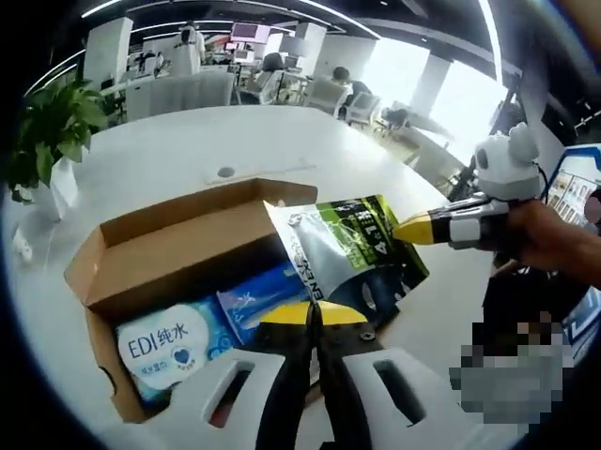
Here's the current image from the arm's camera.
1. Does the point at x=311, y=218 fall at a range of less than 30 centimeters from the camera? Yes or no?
Yes.
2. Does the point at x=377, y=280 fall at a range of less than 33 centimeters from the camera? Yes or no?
Yes.
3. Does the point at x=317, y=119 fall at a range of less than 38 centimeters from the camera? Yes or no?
No.
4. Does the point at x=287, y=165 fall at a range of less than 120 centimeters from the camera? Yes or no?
Yes.
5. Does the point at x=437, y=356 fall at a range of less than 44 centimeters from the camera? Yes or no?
Yes.
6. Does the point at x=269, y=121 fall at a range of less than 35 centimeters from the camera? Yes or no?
No.
